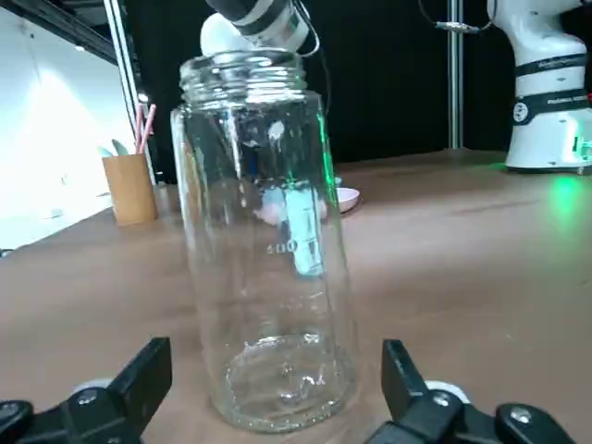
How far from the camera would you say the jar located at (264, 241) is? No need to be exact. approximately 0.15 m
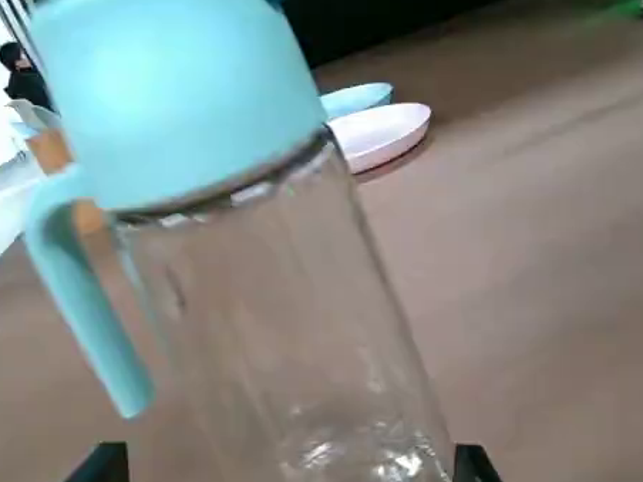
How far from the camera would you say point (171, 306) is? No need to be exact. approximately 0.14 m
